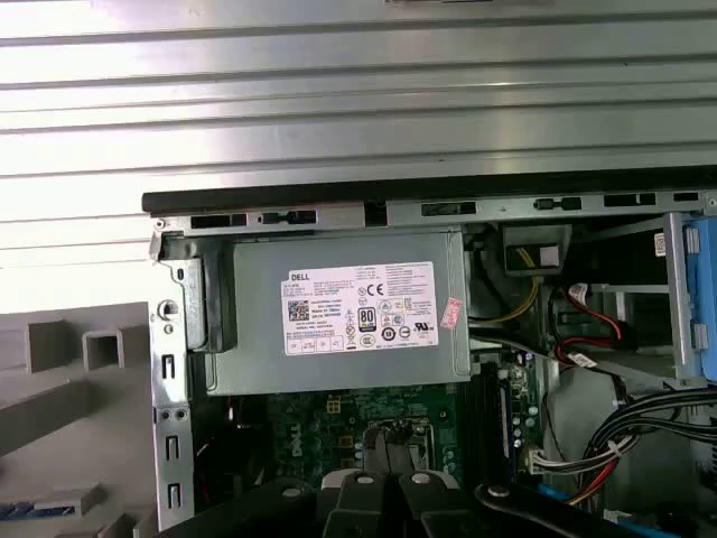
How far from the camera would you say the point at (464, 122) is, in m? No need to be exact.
0.39

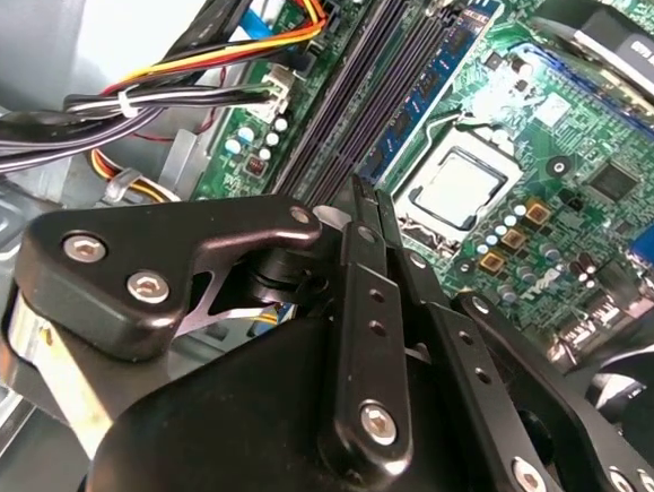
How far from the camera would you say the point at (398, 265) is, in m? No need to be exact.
0.13

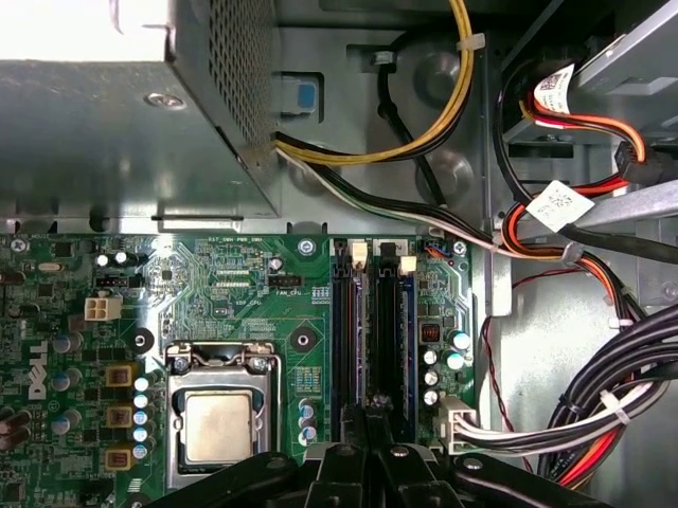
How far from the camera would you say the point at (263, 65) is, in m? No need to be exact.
0.15

